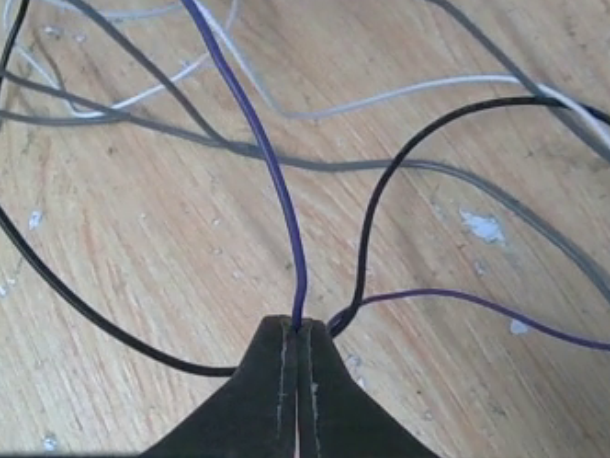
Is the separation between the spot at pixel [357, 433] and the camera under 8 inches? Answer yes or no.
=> Yes.
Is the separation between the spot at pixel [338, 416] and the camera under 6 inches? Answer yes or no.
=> Yes.
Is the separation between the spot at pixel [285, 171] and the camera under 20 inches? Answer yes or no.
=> Yes.
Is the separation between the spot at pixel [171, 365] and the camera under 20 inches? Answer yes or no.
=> Yes.
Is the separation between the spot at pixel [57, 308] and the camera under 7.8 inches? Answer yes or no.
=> No.
